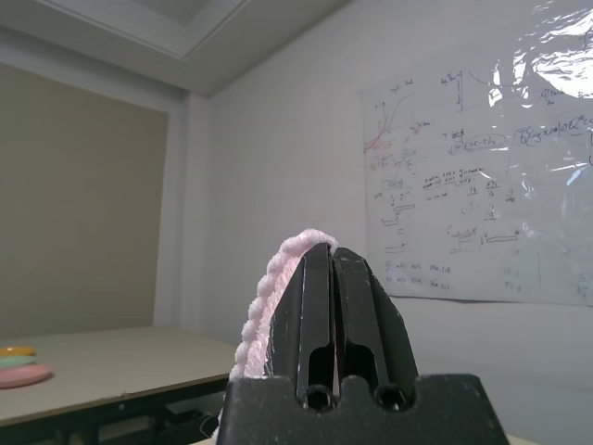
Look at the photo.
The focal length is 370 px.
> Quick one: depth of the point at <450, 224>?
1.345 meters.
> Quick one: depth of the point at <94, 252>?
2.271 meters.
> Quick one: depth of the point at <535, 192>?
1.162 meters.
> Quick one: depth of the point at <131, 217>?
2.446 meters.
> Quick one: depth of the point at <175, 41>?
2.364 meters.
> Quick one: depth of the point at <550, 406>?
1.063 meters.
